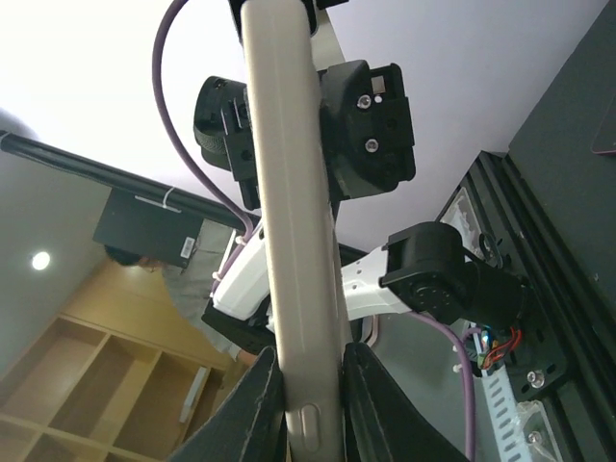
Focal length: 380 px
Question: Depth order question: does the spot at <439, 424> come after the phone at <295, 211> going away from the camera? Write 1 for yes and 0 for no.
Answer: 1

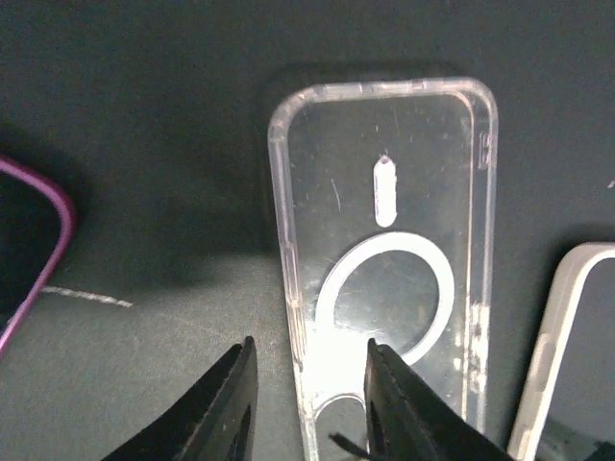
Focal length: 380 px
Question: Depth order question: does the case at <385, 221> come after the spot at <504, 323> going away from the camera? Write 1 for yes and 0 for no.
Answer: 0

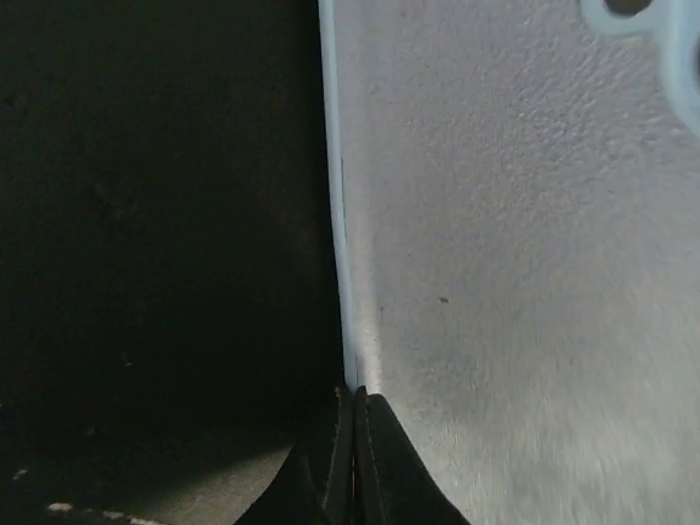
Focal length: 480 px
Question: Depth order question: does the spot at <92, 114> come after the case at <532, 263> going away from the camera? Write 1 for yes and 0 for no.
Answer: 0

